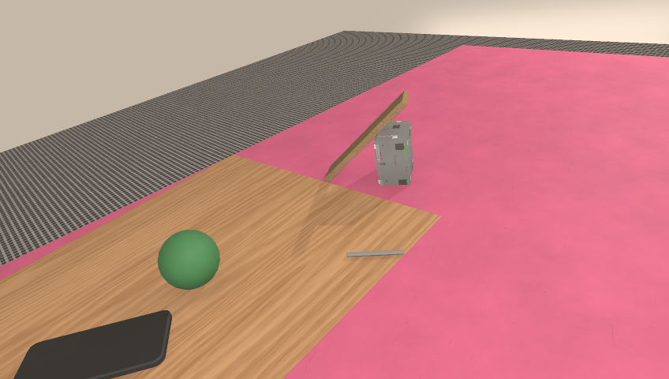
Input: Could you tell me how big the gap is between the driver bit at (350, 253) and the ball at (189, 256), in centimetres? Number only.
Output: 14.4
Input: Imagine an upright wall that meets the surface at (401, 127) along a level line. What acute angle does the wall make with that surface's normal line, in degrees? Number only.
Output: 0
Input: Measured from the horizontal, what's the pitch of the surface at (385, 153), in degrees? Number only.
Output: 90
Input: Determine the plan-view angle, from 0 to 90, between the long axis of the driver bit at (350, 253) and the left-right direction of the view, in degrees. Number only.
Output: 7
